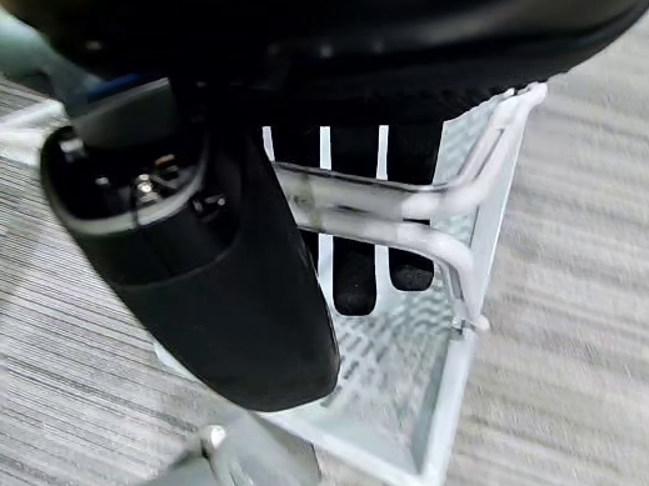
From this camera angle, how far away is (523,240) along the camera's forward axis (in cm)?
57.0

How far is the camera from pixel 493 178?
0.361 ft

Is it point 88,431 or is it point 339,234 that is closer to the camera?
point 339,234

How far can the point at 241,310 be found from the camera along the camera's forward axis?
65 mm

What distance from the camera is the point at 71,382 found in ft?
1.872

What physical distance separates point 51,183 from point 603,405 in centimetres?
67.6

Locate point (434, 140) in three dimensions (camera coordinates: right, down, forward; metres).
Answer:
(0.030, -0.028, 0.103)

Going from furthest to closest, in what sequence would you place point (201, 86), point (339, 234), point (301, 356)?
point (339, 234) → point (301, 356) → point (201, 86)

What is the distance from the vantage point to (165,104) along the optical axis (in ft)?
0.169

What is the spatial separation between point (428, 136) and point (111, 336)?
0.619 meters

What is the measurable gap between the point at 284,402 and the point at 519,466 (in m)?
0.574

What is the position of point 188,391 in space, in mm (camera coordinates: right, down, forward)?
(-201, 221, 560)

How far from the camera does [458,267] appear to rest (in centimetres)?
12.5

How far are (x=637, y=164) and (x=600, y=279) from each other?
0.629 ft

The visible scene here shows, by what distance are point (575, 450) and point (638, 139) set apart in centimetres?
47.5

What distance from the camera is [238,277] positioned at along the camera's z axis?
0.061 meters

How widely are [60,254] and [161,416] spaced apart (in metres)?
0.304

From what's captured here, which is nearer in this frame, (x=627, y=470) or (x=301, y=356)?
(x=301, y=356)

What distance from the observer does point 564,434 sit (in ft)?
1.701

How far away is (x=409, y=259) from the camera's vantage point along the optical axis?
0.127m

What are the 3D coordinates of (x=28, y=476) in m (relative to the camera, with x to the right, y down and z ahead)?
(-0.433, 0.342, 0.549)

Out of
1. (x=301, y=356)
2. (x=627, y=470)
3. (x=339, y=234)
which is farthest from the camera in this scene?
(x=627, y=470)
